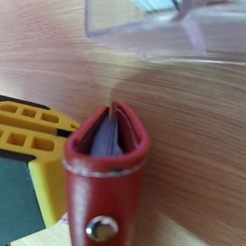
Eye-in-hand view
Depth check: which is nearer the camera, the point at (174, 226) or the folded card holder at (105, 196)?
the folded card holder at (105, 196)
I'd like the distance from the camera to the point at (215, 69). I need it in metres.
Roughly 0.087 metres.
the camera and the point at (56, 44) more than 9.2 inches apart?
Nope.
